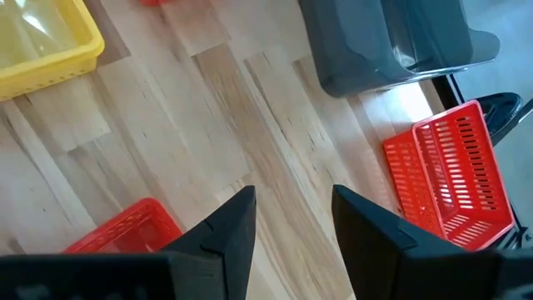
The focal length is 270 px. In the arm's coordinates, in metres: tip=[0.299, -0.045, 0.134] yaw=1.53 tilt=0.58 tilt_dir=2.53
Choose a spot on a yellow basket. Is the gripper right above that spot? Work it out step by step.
Yellow basket: at (25, 77)
Going straight down, the gripper lands at: (227, 188)
Gap right in the picture ≈ -0.132 m
Gap up in the picture ≈ 0.067 m
Picture right, in the arm's axes = (cos(yaw), sin(yaw)) = (cos(1.53), sin(1.53)) = (0.041, 0.999)
Picture up, in the arm's axes = (-sin(yaw), cos(yaw)) = (-0.999, 0.041)
Move = gap right × picture right + gap up × picture up = -0.132 × (0.041, 0.999) + 0.067 × (-0.999, 0.041) = (-0.072, -0.129) m
New position = tip + move = (0.299, -0.045) + (-0.072, -0.129) = (0.227, -0.174) m
Distance to move = √((-0.072)² + (-0.129)²) = 0.148 m
Lined up (within 0.02 m)? 0.148 ≥ 0.02, so no
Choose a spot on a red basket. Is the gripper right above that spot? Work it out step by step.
Red basket: at (443, 166)
Going straight down, the gripper lands at: (227, 188)
Gap right in the picture ≈ 0.285 m
Gap up in the picture ≈ 0.028 m
Picture right, in the arm's axes = (cos(yaw), sin(yaw)) = (cos(1.53), sin(1.53)) = (0.041, 0.999)
Picture up, in the arm's axes = (-sin(yaw), cos(yaw)) = (-0.999, 0.041)
Move = gap right × picture right + gap up × picture up = 0.285 × (0.041, 0.999) + 0.028 × (-0.999, 0.041) = (-0.016, 0.286) m
New position = tip + move = (0.299, -0.045) + (-0.016, 0.286) = (0.283, 0.241) m
Distance to move = √((-0.016)² + 0.286²) = 0.286 m
Lined up (within 0.02 m)? 0.286 ≥ 0.02, so no
